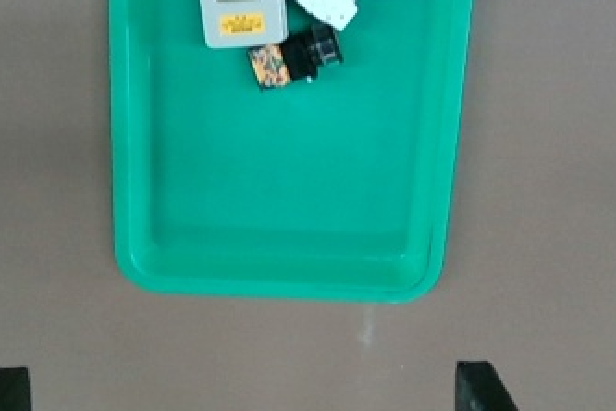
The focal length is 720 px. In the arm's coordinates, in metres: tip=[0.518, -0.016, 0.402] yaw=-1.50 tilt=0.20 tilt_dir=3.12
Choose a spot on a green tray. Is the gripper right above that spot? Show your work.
Green tray: pixel (306, 189)
Going straight down, the gripper lands at: (287, 45)
Gap right in the picture ≈ 0.012 m
Gap up in the picture ≈ -0.125 m
Picture right, in the arm's axes = (cos(yaw), sin(yaw)) = (cos(-1.50), sin(-1.50)) = (0.071, -0.997)
Picture up, in the arm's axes = (-sin(yaw), cos(yaw)) = (0.997, 0.071)
Move = gap right × picture right + gap up × picture up = 0.012 × (0.071, -0.997) + (-0.125) × (0.997, 0.071) = (-0.124, -0.021) m
Goal = tip + move = (0.518, -0.016) + (-0.124, -0.021) = (0.394, -0.037) m
Length of the move = √((-0.124)² + (-0.021)²) = 0.126 m
Lined up (within 0.02 m)? 0.126 ≥ 0.02, so no
